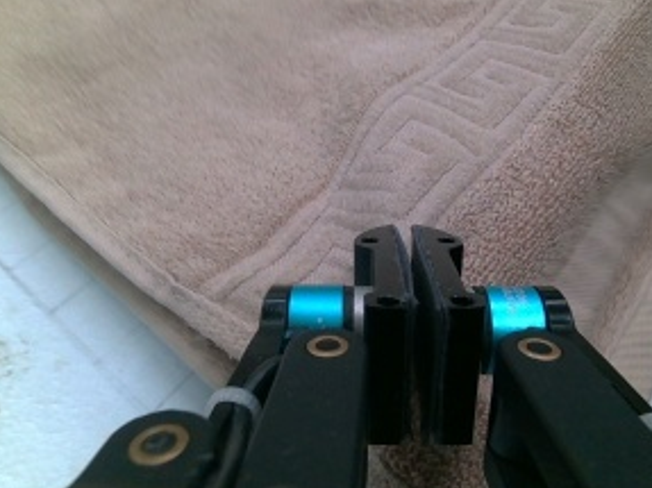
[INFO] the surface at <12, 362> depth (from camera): 0.15 m
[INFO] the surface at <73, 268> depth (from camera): 0.16 m
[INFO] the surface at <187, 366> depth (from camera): 0.14 m
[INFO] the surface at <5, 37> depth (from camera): 0.21 m
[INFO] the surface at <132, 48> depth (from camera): 0.21 m
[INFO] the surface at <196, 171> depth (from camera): 0.18 m
